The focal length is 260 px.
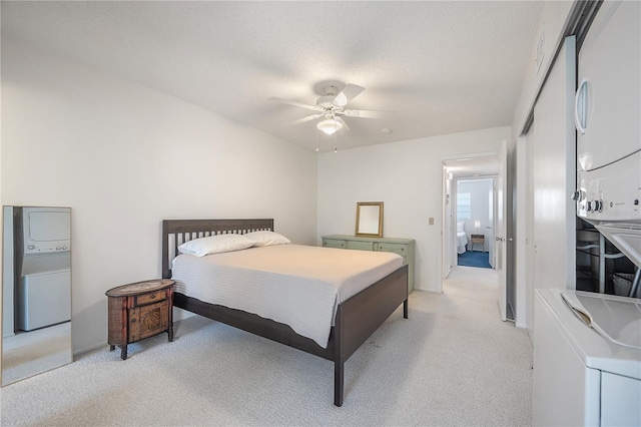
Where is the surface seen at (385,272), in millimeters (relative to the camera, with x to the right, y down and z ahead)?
(628, 570, 2486)

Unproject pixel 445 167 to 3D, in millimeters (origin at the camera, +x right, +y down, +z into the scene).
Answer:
(2149, -785, 4406)

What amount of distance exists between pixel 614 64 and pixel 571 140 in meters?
0.44

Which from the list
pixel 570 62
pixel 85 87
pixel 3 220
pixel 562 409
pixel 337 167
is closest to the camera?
pixel 562 409

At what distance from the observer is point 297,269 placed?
209 cm

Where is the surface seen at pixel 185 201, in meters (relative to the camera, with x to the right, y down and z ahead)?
(-1.59, -0.14, 3.02)

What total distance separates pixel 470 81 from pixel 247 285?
2.76 metres

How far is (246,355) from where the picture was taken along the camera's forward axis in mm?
2236

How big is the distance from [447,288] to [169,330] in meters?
4.07

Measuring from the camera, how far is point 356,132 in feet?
13.0

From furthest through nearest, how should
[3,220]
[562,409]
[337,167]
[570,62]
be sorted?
1. [337,167]
2. [3,220]
3. [570,62]
4. [562,409]

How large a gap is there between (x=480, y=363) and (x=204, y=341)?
2.46 meters

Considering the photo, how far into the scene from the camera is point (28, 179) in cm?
197

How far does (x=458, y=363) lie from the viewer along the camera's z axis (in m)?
2.10

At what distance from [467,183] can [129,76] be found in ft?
29.1

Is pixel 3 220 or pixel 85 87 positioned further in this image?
pixel 85 87

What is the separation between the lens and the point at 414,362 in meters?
2.12

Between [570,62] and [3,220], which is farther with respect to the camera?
[3,220]

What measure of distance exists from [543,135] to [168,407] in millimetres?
3018

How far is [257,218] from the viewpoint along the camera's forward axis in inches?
157

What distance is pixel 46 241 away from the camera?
6.75 ft

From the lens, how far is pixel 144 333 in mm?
2252

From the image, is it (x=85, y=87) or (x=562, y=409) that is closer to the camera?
(x=562, y=409)
